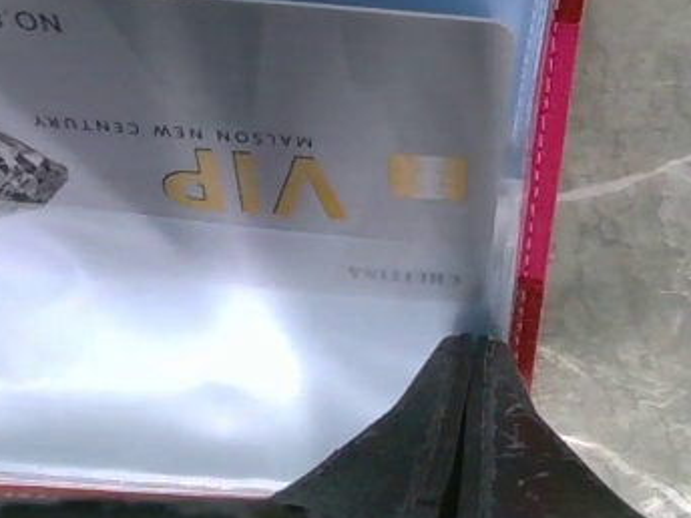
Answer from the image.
Of point (x=183, y=35) and point (x=481, y=298), nearest the camera position is point (x=183, y=35).
Point (x=525, y=298) has a depth from the camera of 148 millimeters.
As for point (x=370, y=514) and point (x=689, y=498), the farther away is point (x=689, y=498).
The range from the camera to point (x=619, y=253) is 141 millimeters.
Relative to the camera, point (x=201, y=386) sits at a depth of 159 millimeters.
Point (x=201, y=386) and point (x=689, y=498) are 94 millimeters apart.
